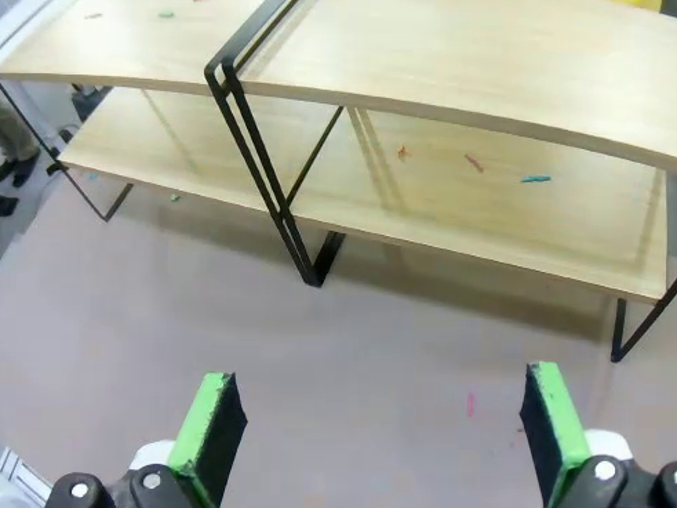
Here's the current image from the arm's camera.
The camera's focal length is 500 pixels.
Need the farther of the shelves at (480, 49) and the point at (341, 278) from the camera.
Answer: The point at (341, 278)
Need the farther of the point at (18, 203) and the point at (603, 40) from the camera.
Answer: The point at (18, 203)
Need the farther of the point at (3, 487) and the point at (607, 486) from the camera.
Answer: The point at (3, 487)
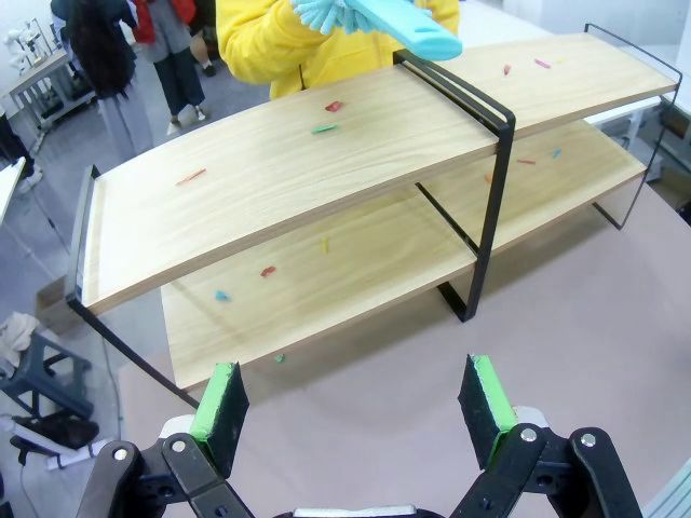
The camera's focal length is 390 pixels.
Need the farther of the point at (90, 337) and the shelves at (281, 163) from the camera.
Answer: The point at (90, 337)
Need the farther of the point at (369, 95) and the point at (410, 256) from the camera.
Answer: The point at (410, 256)
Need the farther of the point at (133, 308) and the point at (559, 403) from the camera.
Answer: The point at (133, 308)
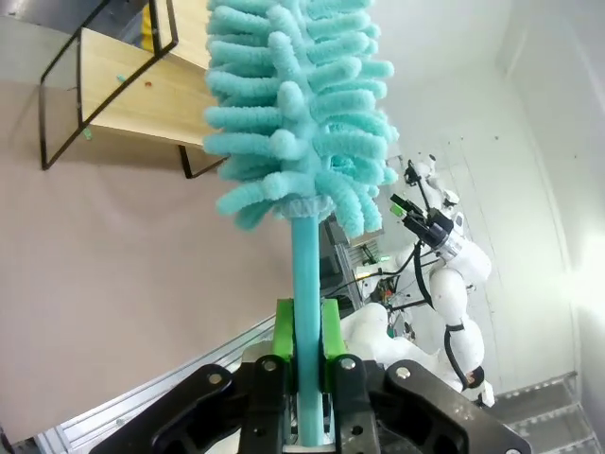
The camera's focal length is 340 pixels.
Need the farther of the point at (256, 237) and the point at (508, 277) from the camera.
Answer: The point at (508, 277)
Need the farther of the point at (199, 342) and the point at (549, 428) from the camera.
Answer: The point at (549, 428)
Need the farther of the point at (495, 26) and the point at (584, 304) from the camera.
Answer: The point at (584, 304)
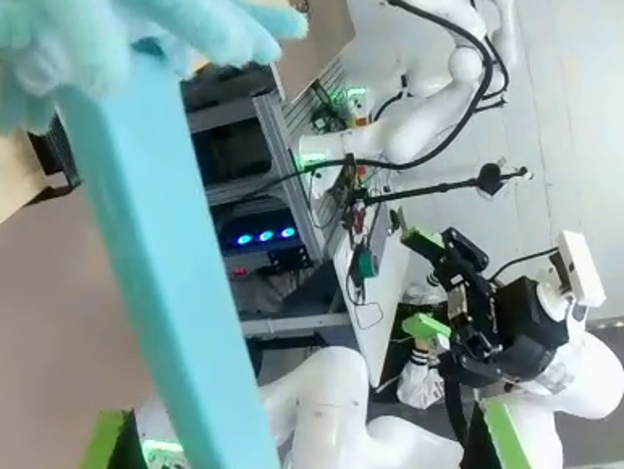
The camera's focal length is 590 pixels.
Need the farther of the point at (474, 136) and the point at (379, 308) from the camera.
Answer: The point at (474, 136)
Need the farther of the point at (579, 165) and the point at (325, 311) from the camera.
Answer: The point at (579, 165)
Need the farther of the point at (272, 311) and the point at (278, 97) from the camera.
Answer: The point at (272, 311)
